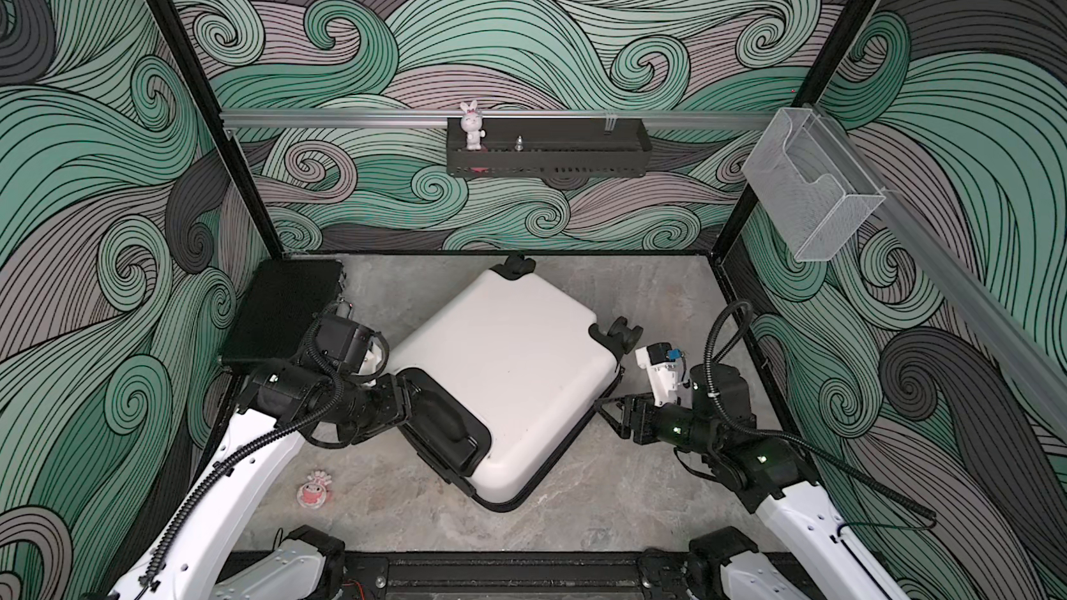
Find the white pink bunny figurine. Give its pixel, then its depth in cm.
(471, 119), 90.1 cm
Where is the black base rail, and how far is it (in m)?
(375, 580), 0.744 m
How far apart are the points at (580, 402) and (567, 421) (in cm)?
4.1
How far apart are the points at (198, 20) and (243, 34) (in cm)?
7.8
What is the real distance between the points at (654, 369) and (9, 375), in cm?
83.9
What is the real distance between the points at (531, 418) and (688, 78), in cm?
73.3
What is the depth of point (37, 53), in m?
0.594
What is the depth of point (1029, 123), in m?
0.572
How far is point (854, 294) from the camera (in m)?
0.840
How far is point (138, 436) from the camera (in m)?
0.775
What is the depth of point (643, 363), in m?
0.704
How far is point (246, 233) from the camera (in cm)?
112.5
